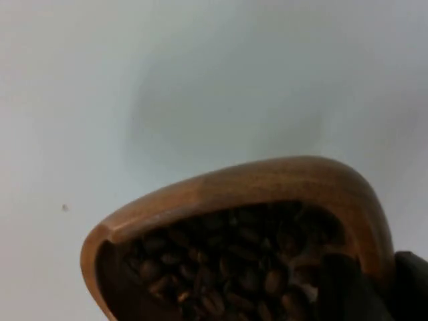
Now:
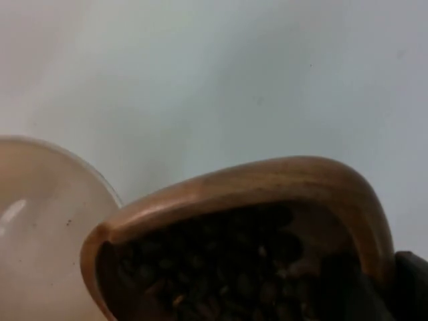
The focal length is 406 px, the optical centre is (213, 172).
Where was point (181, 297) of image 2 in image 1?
moved
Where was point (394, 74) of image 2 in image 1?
out of view
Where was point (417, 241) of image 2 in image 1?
hidden
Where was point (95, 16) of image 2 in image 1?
out of view
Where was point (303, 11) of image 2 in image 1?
out of view
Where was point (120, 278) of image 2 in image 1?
moved
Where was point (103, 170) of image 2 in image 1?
out of view
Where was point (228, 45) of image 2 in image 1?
out of view
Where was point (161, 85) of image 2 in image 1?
out of view
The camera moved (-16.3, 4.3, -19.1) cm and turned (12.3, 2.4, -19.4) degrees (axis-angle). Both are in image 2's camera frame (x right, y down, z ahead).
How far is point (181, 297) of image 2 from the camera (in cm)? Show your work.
Match in image 1: it moved, so can't triangulate
Depth ≈ 13.0 cm
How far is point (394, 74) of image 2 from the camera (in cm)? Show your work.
Match in image 1: out of view, so can't triangulate
Depth ≈ 40.8 cm
